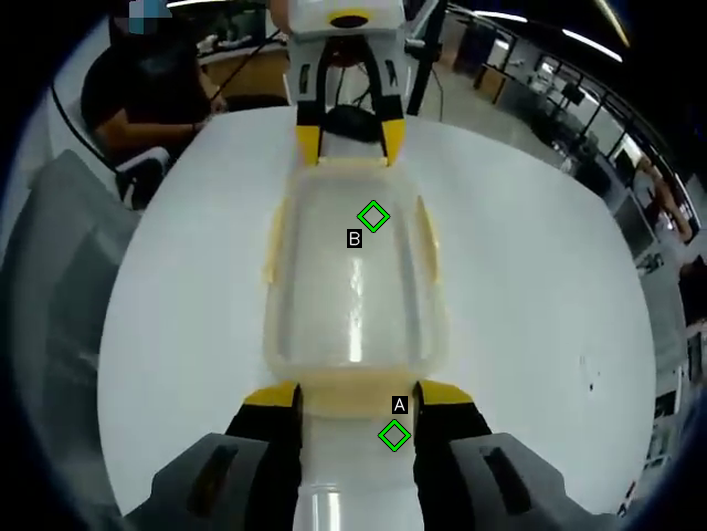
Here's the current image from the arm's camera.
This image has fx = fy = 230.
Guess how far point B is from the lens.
22.1 centimeters.
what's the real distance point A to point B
19.2 centimeters.
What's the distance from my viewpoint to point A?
14.0 centimeters.
